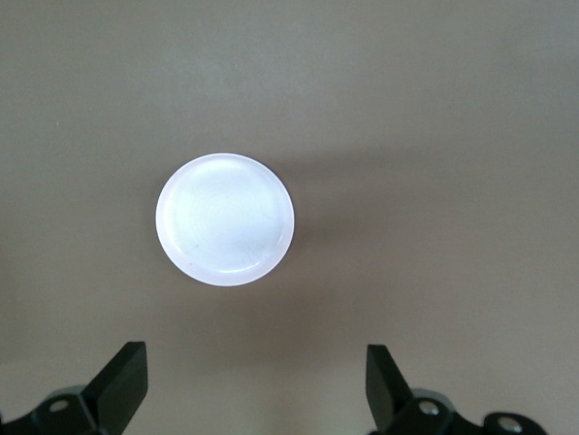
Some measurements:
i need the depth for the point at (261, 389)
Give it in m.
0.592 m.
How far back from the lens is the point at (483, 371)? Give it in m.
0.611 m.
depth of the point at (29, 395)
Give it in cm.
57.0 cm.
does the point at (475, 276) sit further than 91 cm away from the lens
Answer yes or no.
No.
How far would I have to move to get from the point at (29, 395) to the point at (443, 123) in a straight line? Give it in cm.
73.3 cm.
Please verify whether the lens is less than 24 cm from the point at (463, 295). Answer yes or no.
No.
